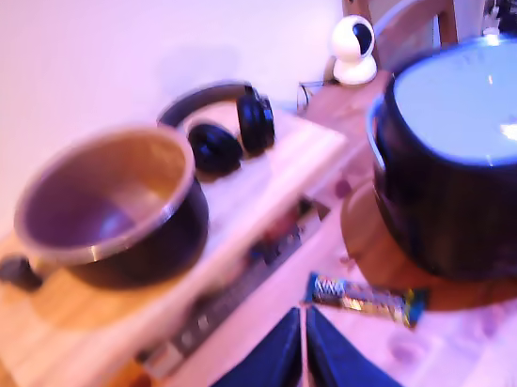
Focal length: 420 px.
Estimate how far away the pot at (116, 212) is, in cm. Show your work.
True span ≈ 16.1 cm
Opposite edges: (89, 140), (129, 284)
Span in pixels = sqrt((129 - 89)^2 + (284 - 140)^2) = 149 px
Distance from the camera = focal length * true span / span in pixels = 420 * 16.1 / 149 = 45.4 cm
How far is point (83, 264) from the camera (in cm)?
37.4
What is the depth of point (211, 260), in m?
0.476
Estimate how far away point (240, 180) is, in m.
0.534
